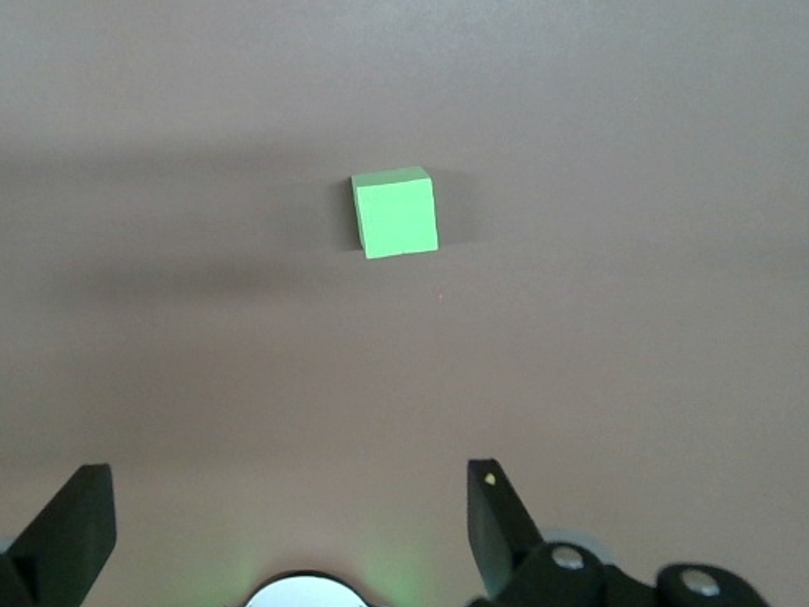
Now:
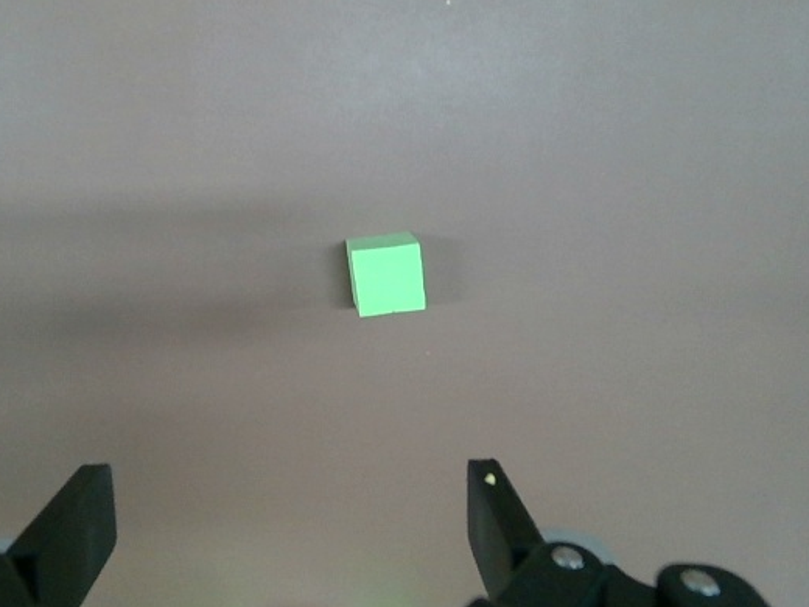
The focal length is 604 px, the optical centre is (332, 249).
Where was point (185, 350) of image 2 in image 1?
[183, 297]
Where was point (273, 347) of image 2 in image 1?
[275, 292]
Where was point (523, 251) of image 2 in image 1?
[545, 185]
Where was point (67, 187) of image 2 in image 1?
[48, 123]
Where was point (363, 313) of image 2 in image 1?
[370, 255]
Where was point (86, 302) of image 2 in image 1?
[76, 247]
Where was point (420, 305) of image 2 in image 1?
[432, 246]
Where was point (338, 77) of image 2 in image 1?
out of view
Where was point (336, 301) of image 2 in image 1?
[342, 242]
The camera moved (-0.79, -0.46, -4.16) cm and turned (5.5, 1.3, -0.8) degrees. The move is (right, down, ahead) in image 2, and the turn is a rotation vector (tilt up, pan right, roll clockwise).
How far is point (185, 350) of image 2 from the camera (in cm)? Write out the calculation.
Match in image 1: (183, 297)
Lens distortion: small
With the camera's turn undone = (183, 297) rotated by (-5.5, -1.3, 0.8) degrees = (165, 354)
Disparity in x = 165 - 185 = -20 px
Pixels from centre = 165 - 332 = -167 px
Depth = (focal length * move right - pixels from centre * move ahead) / disparity = (604 * (-0.79) - (-167) * (-4.16)) / (-20) = (-477.16 - 694.72) / (-20) = -1171.88 / (-20) = 58.6 cm
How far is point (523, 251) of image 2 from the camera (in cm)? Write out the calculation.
Match in image 1: (545, 185)
Lens distortion: small
With the camera's turn undone = (545, 185) rotated by (-5.5, -1.3, 0.8) degrees = (529, 246)
Disparity in x = 529 - 523 = 6 px, too small to triangulate
Depth by eye ~ 57.7 cm
